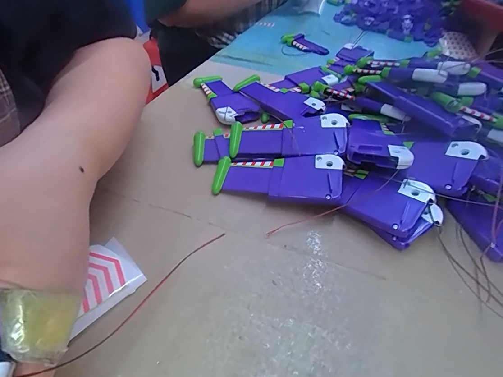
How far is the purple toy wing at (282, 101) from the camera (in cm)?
38.6
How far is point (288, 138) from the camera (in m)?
0.31
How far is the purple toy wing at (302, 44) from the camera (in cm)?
54.7
